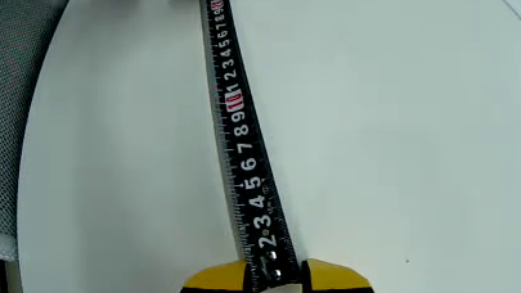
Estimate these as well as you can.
Tell me the distance from the viewpoint to the tape measure. In millimetres, please.
118
The tape measure less wide than 60 millimetres? (yes/no)
Yes.
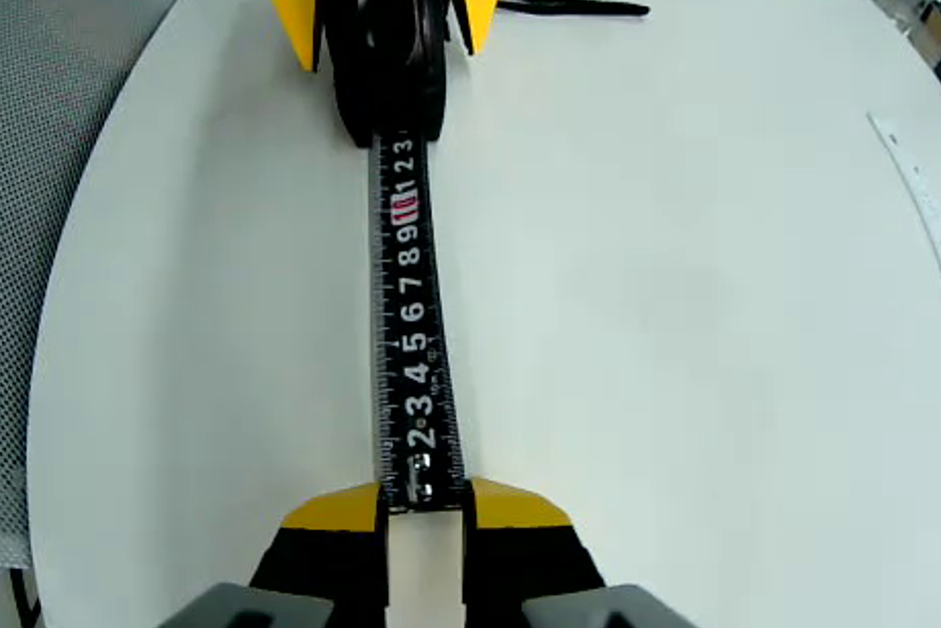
Tell me the distance from the viewpoint to the tape measure at (420, 457). In millimetres, please.
118
